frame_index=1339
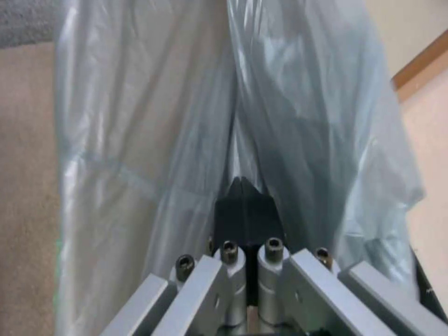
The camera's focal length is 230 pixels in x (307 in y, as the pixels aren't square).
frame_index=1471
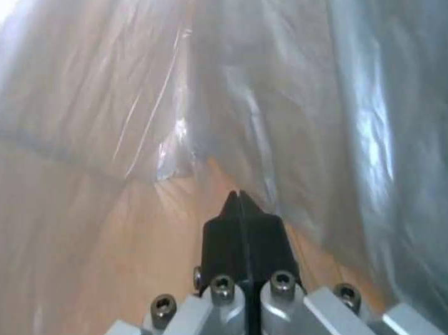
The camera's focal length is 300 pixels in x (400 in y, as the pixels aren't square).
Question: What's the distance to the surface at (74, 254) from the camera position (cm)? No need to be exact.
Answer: Approximately 33 centimetres.

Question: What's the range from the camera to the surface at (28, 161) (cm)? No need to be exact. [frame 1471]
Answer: Close to 33 centimetres.

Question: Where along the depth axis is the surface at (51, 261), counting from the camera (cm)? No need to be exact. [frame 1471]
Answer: That's 32 centimetres.

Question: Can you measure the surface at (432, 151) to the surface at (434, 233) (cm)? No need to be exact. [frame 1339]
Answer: 17 centimetres

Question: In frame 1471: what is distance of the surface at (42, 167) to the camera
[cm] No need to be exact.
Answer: The surface at (42, 167) sits about 34 centimetres away.

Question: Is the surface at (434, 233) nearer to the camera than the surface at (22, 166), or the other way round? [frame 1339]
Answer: The surface at (22, 166) is the nearer one.

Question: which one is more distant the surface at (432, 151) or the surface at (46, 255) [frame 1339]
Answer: The surface at (432, 151) lies farther out.

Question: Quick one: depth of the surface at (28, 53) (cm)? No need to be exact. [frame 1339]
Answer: The camera is 46 centimetres from the surface at (28, 53).

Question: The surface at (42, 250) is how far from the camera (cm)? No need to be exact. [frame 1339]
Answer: Maybe 37 centimetres.

